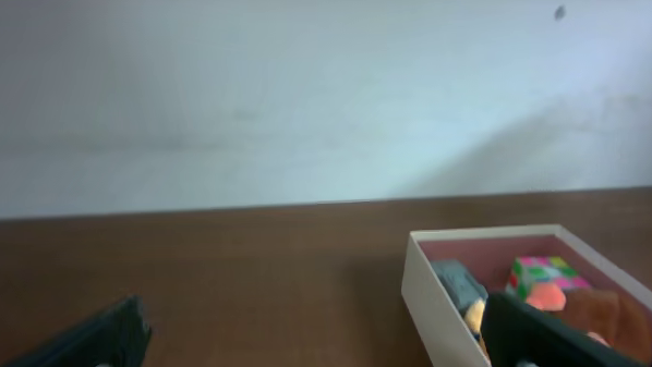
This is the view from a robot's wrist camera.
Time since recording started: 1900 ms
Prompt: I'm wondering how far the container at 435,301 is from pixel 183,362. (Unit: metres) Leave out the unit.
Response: 0.259

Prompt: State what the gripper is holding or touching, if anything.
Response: The gripper does not appear to be holding anything.

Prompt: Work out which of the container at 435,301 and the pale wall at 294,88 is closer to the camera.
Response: container

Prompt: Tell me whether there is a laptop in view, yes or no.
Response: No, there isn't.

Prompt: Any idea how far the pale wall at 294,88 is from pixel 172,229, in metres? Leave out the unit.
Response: 0.306

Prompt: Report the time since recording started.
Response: The time since recording started is 1900 ms.

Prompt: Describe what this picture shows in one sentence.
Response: A white box with a reddish interior, filled with soft-looking items and a colorful patterned block, sits on a brown wooden surface in front of a pale wall, with dark gripper fingers at the bottom edge.

